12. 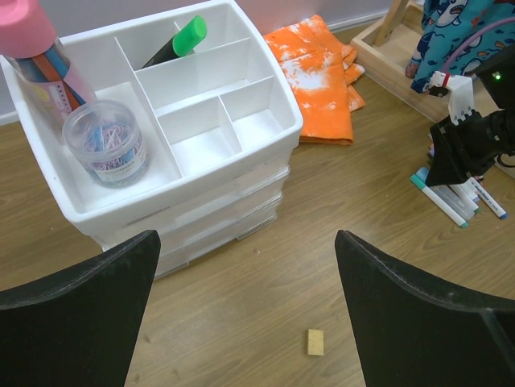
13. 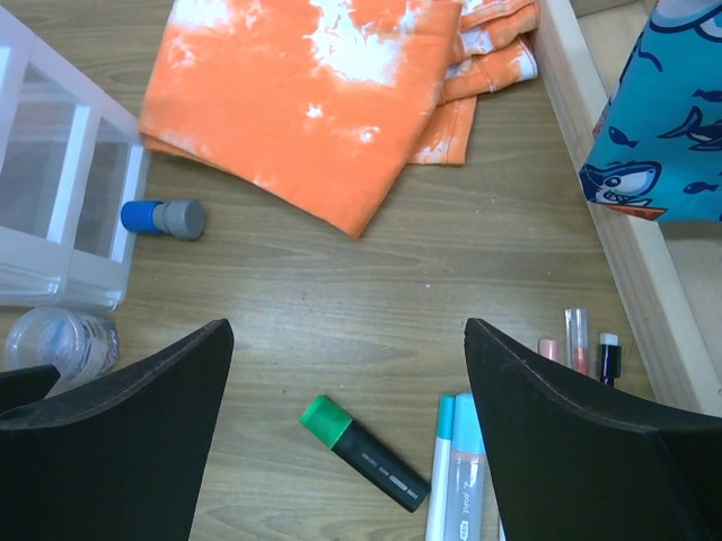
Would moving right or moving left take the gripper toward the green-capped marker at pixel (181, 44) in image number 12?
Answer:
left
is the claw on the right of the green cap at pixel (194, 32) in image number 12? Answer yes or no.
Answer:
yes
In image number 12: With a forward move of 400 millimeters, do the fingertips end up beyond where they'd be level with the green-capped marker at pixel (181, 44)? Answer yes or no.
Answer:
yes
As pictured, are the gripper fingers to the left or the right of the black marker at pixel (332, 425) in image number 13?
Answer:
right
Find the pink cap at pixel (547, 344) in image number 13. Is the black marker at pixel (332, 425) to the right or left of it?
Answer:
left
